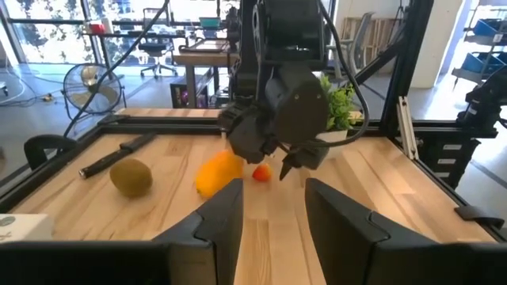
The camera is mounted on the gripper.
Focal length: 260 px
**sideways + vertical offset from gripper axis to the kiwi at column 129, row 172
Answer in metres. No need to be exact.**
left: 0.21 m and down: 0.13 m

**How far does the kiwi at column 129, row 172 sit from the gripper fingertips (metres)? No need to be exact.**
approximately 0.37 m

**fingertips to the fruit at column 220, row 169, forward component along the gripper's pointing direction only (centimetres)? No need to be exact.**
approximately 29 cm

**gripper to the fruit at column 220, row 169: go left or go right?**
left

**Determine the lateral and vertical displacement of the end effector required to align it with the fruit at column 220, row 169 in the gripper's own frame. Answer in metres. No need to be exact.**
left: 0.07 m and down: 0.13 m

